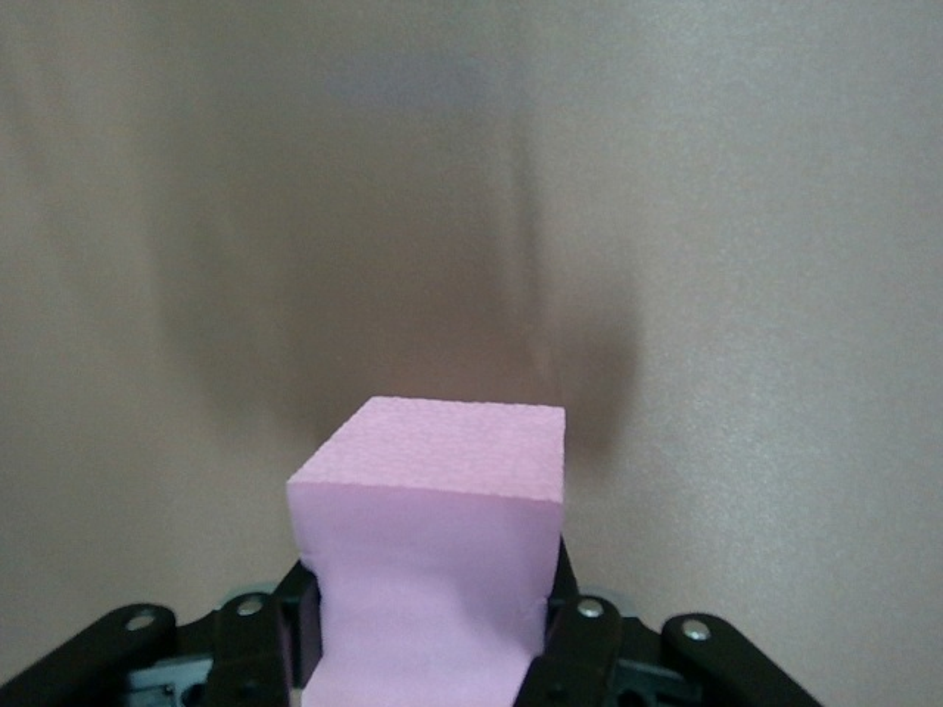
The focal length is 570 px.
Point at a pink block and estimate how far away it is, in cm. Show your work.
Position in the image: (428, 508)
Opposite edges: (301, 552), (556, 552)
Size in pixels = 556 - 301 = 255 px
True size ≈ 5.4 cm
Depth = focal length · true size / size in pixels = 570 · 5.4 / 255 = 12.1 cm
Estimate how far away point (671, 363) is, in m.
0.160
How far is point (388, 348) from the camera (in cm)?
17.3
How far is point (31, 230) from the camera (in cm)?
18.4
